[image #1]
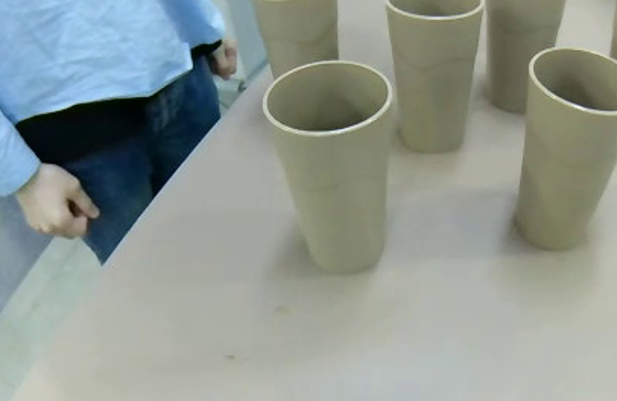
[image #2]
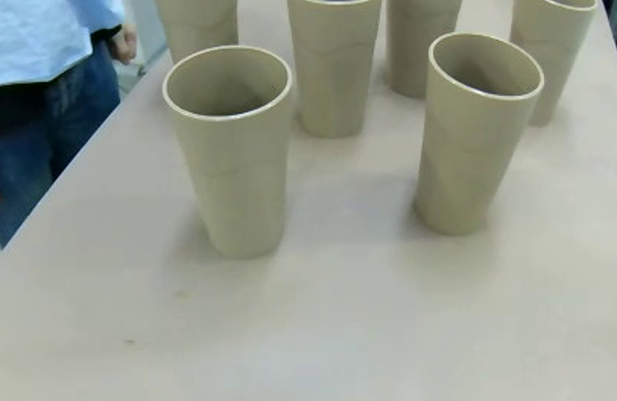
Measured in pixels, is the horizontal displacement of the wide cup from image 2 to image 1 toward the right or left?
right

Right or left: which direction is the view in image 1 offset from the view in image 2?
left

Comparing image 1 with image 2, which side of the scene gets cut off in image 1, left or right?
right

